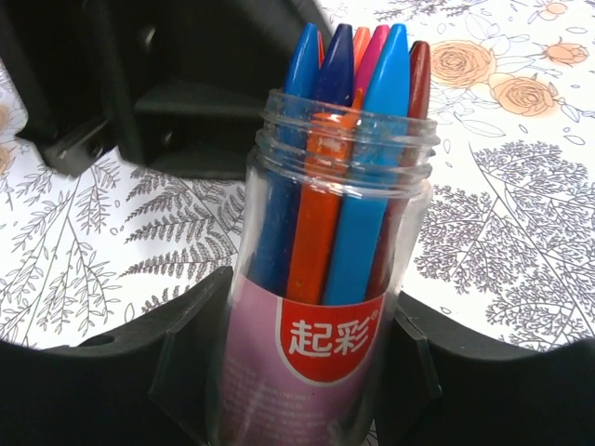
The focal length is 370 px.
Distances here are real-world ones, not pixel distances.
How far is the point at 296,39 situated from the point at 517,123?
142 mm

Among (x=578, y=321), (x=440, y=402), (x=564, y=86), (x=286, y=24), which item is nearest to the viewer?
(x=440, y=402)

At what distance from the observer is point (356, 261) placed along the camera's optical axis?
74 mm

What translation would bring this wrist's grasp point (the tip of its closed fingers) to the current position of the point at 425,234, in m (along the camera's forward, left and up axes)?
(0.009, -0.056, 0.016)

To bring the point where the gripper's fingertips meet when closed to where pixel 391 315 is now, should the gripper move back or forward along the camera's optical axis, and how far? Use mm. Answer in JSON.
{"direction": "back", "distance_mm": 59}

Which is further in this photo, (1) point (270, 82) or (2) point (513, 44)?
(2) point (513, 44)

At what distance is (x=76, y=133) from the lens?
3.81 inches

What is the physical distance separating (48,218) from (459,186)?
21.1 cm

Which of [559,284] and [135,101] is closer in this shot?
[135,101]

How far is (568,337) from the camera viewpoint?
13.1 centimetres

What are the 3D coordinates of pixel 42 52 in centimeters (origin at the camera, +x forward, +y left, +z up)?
(8.4, 5.9, 4.0)

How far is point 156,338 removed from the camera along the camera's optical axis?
0.075 meters

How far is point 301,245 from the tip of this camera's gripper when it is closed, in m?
0.076

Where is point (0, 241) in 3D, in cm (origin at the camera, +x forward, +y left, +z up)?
(19.3, 15.9, -0.8)

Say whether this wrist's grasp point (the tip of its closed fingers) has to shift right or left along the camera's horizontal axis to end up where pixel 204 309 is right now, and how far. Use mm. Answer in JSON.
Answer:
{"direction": "left", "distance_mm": 25}

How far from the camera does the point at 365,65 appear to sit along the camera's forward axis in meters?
0.071

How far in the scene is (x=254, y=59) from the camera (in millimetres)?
91

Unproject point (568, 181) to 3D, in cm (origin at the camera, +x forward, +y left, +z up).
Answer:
(15.9, -11.9, 2.0)

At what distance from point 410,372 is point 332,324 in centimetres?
1.9

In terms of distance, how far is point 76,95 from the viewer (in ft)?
0.308

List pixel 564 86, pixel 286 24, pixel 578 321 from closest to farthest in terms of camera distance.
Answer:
pixel 286 24 < pixel 578 321 < pixel 564 86

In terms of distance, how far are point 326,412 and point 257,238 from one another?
0.147 feet

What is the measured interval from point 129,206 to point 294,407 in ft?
0.481

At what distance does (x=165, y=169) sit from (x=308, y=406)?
3.01 inches

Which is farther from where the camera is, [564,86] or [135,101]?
[564,86]

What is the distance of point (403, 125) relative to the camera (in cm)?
6.8

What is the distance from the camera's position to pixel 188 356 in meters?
0.089
